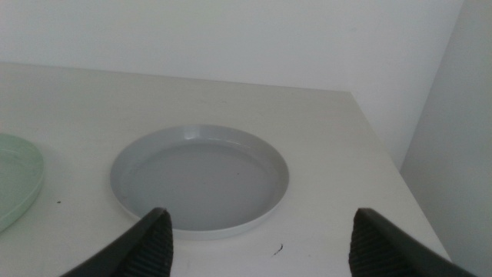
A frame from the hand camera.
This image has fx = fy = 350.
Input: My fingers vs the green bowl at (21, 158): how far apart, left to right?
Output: Estimate: 26.1cm left.
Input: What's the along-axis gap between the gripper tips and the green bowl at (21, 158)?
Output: The green bowl at (21, 158): 26.0cm.
